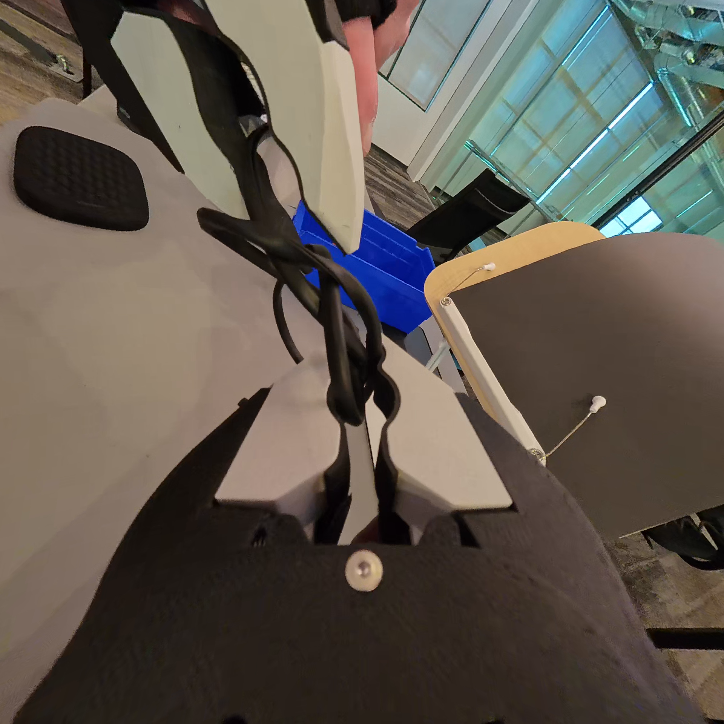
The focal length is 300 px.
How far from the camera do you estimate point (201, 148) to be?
10.7cm

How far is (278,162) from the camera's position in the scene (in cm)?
91.7

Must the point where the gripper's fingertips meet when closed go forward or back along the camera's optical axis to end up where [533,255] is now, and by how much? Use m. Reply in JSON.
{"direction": "forward", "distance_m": 0.241}

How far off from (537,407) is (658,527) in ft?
4.477

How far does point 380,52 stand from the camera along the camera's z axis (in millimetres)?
121

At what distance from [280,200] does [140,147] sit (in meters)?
0.303

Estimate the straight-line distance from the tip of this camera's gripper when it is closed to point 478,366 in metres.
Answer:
0.205

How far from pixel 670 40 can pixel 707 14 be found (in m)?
0.972

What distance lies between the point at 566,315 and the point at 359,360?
0.336m

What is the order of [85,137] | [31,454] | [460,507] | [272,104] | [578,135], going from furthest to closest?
1. [578,135]
2. [85,137]
3. [31,454]
4. [272,104]
5. [460,507]

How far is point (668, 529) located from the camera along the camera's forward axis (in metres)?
1.125

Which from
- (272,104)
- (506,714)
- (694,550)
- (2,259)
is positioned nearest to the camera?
(506,714)

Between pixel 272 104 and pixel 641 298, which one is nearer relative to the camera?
pixel 272 104

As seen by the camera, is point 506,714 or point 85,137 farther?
point 85,137

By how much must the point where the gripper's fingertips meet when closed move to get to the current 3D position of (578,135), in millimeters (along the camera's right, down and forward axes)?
(3498, -3648, 4752)

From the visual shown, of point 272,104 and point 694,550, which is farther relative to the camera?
point 694,550

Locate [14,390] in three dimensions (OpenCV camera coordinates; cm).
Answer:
(-28.4, 2.4, 24.8)

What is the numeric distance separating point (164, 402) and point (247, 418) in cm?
27.6

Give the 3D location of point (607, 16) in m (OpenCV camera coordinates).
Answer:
(3.134, -4.415, 3.881)

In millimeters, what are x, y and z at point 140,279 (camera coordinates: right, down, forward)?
(-271, -101, 371)

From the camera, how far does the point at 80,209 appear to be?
36.3cm

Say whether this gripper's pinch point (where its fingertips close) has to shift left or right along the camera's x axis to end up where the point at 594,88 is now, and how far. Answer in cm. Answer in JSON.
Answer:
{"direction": "right", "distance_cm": 341.3}

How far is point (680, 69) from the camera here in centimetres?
368.1

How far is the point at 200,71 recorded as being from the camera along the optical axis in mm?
97

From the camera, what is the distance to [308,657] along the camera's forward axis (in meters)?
0.041

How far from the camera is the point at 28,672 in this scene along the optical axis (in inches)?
7.00

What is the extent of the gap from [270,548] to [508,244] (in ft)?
1.498
